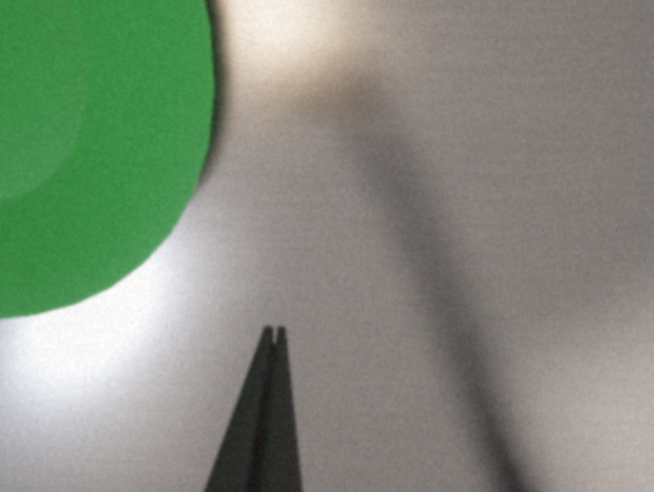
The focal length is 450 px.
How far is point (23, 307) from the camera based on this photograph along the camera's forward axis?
0.746 ft

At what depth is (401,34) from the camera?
0.177m

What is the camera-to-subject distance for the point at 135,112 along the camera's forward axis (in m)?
0.184

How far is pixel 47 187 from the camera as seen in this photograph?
0.685 feet

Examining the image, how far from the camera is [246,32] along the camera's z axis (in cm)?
17.7

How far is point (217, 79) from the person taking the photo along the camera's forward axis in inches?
7.36

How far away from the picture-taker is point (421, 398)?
0.944 ft

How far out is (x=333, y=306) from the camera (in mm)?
251

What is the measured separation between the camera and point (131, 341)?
10.46 inches
